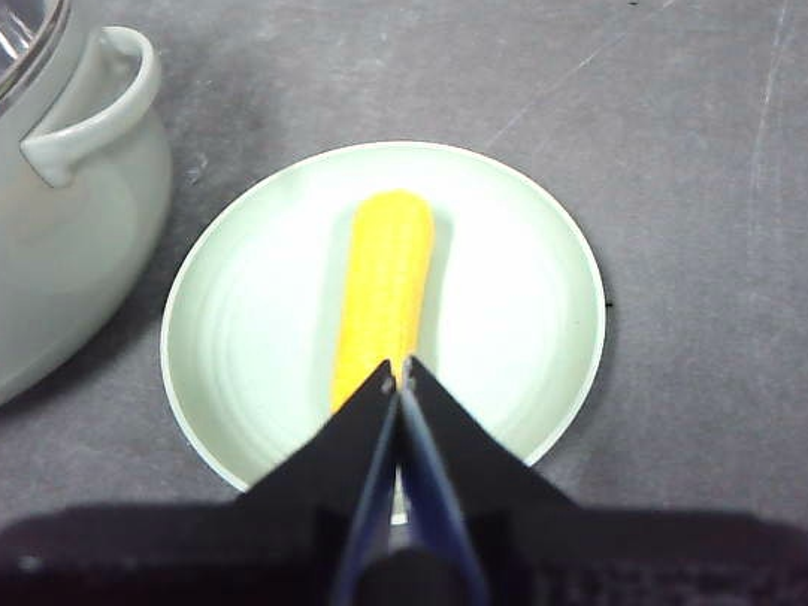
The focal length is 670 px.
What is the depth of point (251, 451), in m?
0.288
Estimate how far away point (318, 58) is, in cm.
46.6
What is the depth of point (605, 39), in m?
0.445
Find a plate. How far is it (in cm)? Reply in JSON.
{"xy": [513, 311], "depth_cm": 32.3}
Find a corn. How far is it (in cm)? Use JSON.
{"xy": [393, 229], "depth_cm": 31.5}
